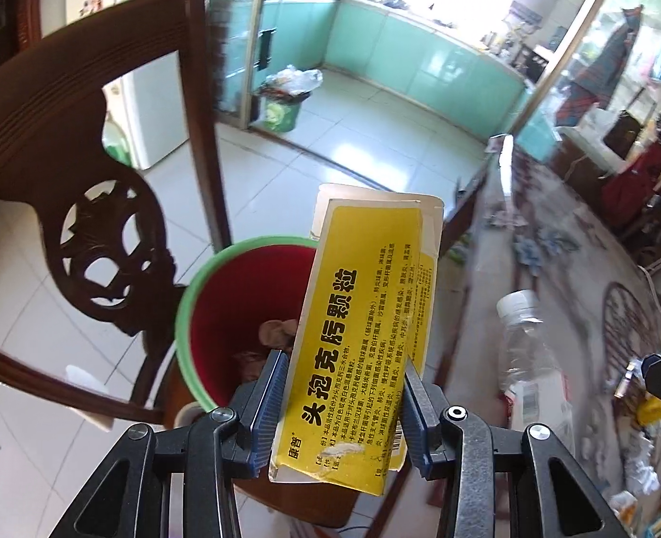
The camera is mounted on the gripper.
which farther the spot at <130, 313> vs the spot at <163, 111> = spot at <163, 111>
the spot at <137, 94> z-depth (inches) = 34.1
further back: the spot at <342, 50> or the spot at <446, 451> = spot at <342, 50>
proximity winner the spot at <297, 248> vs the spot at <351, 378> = spot at <351, 378>
